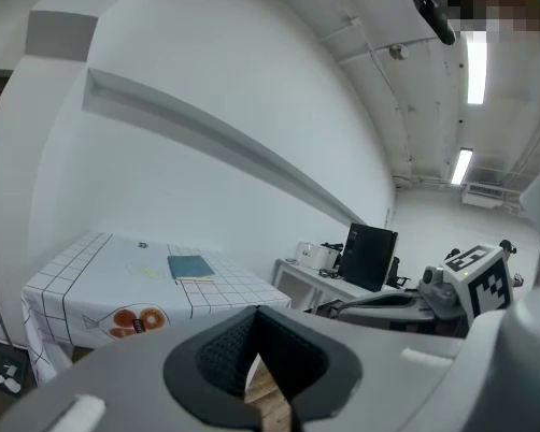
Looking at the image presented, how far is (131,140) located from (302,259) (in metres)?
1.447

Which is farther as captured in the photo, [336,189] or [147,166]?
[336,189]

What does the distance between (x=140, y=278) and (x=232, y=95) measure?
0.974 m

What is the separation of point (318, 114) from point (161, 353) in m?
1.686

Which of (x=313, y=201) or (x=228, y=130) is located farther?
(x=313, y=201)

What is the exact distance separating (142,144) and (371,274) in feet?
5.762

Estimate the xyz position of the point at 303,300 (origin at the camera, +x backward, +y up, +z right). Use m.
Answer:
(-1.828, -1.034, 0.428)

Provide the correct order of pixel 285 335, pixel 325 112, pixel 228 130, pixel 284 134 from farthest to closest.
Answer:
pixel 325 112, pixel 284 134, pixel 228 130, pixel 285 335

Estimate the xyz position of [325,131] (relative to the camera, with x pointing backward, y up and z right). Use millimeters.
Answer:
(-1417, 795, 520)

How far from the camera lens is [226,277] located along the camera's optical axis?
2.069ft

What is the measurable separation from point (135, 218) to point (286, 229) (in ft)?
3.715

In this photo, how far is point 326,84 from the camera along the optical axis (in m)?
1.395

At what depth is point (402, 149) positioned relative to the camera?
273.3 centimetres

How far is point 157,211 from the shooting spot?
757 mm

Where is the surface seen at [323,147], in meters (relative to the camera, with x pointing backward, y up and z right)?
(-1.409, 0.626, 0.485)

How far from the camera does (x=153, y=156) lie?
706 mm

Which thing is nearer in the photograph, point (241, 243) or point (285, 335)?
point (285, 335)

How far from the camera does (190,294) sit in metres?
0.406

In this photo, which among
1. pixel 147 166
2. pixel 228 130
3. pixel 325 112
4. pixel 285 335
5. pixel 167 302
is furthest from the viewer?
pixel 325 112

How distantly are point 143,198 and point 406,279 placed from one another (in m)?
5.413

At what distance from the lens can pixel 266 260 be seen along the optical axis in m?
1.326

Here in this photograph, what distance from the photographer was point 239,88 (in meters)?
0.810

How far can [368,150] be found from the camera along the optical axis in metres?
2.256
